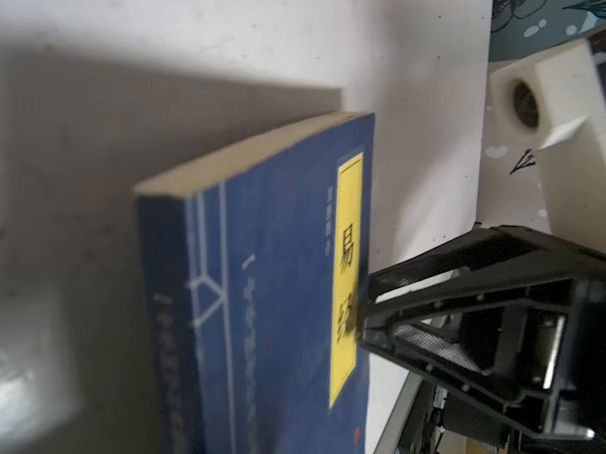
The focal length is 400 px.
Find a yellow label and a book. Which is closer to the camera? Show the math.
Yellow label: pixel (341, 285), depth ~ 14.0 cm
Book: pixel (254, 228), depth ~ 7.9 cm
Compare the depths: 7.9 < 14.0
Closer: book
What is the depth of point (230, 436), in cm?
8.1
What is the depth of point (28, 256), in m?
0.069
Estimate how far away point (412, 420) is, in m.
0.337
